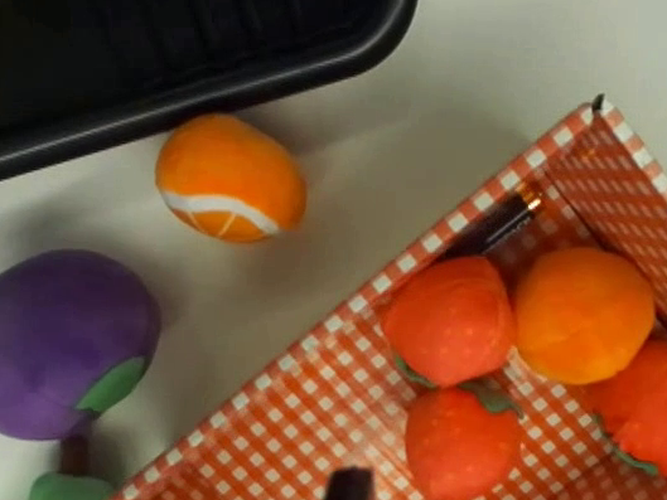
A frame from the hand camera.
* **the round orange toy located at x=583, y=316 span across:** 5.5 centimeters
* **the smaller orange segment-marked toy located at x=230, y=180 width, estimated:** 5.6 centimeters
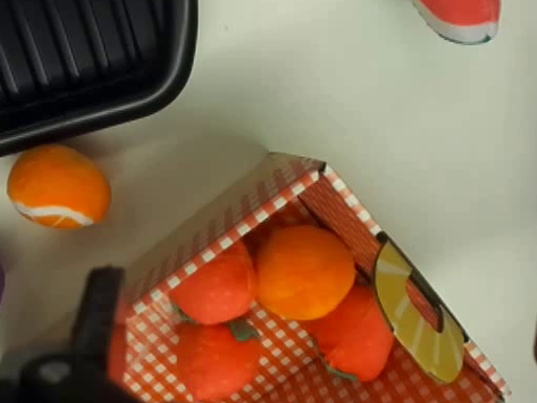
* **the orange toy located at x=305, y=272 span across:** 5.7 centimeters
